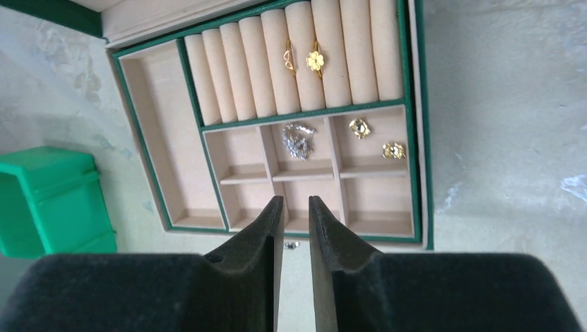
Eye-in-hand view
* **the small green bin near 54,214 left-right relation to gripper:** left
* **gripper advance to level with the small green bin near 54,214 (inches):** 3.5
